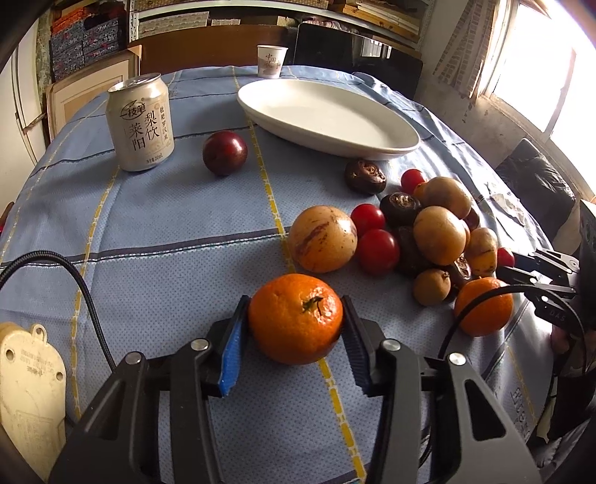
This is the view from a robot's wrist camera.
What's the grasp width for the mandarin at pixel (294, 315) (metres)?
~0.042 meters
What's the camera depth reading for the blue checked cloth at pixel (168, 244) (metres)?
~0.144 meters
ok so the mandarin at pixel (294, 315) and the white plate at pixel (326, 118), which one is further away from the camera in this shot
The white plate
